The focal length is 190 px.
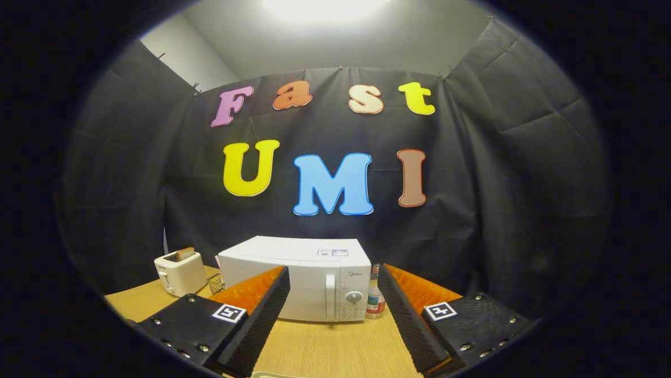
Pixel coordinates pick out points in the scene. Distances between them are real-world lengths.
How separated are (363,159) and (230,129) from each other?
73.5 cm

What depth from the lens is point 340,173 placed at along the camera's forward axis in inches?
31.29

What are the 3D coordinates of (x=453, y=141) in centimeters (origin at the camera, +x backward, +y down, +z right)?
(-74.6, -26.7, 57.1)

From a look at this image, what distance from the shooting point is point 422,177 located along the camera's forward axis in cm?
77.7

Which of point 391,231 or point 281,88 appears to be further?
point 281,88

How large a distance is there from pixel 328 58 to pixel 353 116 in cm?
132.8

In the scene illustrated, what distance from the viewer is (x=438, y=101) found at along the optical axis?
79.4 cm

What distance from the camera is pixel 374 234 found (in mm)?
761

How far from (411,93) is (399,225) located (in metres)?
0.791

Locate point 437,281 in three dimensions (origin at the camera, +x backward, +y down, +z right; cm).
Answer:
(-67.3, 49.3, 47.8)

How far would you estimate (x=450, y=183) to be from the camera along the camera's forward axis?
2.378ft

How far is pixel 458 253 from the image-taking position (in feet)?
2.156

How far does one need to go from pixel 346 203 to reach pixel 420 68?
5.664 ft

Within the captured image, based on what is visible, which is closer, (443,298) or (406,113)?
(443,298)

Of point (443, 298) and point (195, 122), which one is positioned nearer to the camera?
point (443, 298)

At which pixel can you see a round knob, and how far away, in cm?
[354, 297], 37.0 cm

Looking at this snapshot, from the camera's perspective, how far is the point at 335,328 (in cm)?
36.7

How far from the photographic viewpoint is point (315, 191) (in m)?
0.794
